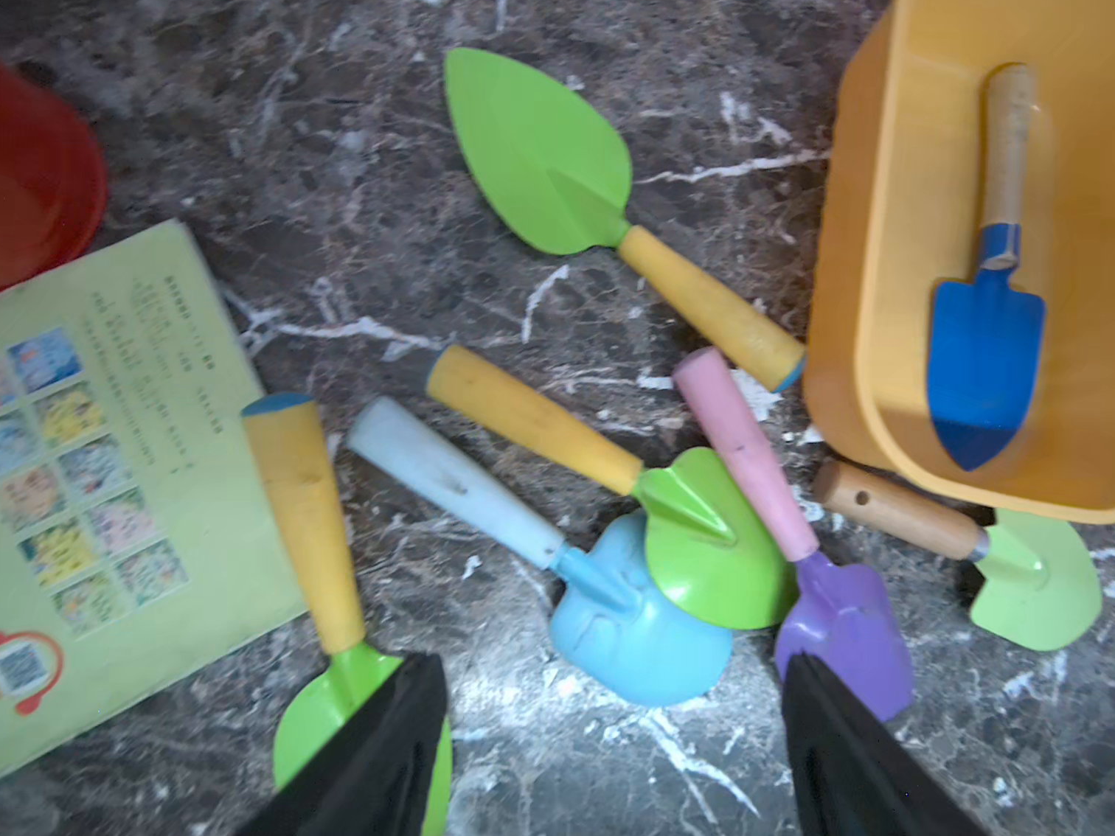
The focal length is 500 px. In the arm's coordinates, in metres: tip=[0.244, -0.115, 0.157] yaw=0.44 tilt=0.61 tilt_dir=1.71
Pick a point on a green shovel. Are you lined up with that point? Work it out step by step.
Green shovel: at (547, 154)
Spot straight below the gripper: (553, 553)
Error right in the picture ≈ -0.004 m
Error up in the picture ≈ 0.179 m
Picture right, in the arm's axes = (cos(yaw), sin(yaw)) = (cos(0.44), sin(0.44)) = (0.905, 0.426)
Picture up, in the arm's axes = (-sin(yaw), cos(yaw)) = (-0.426, 0.905)
Move = error right * picture right + error up * picture up = -0.004 * (0.905, 0.426) + 0.179 * (-0.426, 0.905) = (-0.080, 0.160) m
Target = tip + move = (0.244, -0.115) + (-0.080, 0.160) = (0.164, 0.045) m
Distance to move = sqrt((-0.080)^2 + 0.160^2) = 0.179 m
Lined up (within 0.02 m)? 0.179 >= 0.02, so no
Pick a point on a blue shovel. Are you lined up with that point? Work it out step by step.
Blue shovel: at (990, 320)
Spot straight below the gripper: (553, 553)
Error right in the picture ≈ 0.234 m
Error up in the picture ≈ 0.110 m
Picture right, in the arm's axes = (cos(yaw), sin(yaw)) = (cos(0.44), sin(0.44)) = (0.905, 0.426)
Picture up, in the arm's axes = (-sin(yaw), cos(yaw)) = (-0.426, 0.905)
Move = error right * picture right + error up * picture up = 0.234 * (0.905, 0.426) + 0.110 * (-0.426, 0.905) = (0.165, 0.199) m
Target = tip + move = (0.244, -0.115) + (0.165, 0.199) = (0.409, 0.084) m
Distance to move = sqrt(0.165^2 + 0.199^2) = 0.259 m
Lined up (within 0.02 m)? 0.259 >= 0.02, so no
